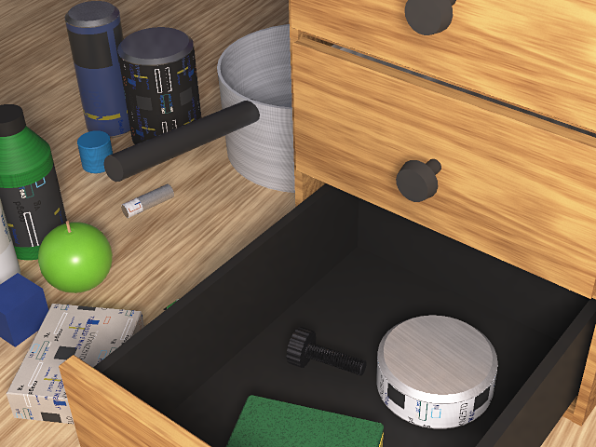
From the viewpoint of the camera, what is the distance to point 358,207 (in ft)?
2.548

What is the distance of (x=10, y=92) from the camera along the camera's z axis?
104.7cm

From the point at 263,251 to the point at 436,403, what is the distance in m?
0.166

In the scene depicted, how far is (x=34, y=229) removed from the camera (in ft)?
2.615

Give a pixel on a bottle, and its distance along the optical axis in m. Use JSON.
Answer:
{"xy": [27, 183], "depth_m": 0.769}

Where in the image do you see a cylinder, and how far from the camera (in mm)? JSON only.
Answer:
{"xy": [94, 151], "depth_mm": 901}

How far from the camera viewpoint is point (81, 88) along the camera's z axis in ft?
3.066

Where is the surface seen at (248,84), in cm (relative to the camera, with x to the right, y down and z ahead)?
(-5.2, -14.6, 96.3)

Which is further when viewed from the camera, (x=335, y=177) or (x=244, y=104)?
(x=244, y=104)

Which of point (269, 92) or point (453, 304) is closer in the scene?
point (453, 304)

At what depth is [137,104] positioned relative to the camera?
0.905 metres

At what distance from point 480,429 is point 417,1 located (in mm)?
306

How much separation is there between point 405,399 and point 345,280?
0.515 ft

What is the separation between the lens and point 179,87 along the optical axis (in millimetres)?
895

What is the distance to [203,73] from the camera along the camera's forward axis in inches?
42.15

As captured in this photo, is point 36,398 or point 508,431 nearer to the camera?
point 508,431

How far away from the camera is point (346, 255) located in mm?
794

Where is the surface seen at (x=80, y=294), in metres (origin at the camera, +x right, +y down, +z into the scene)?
(-0.184, 0.060, 0.780)

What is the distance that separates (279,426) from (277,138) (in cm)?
31.6
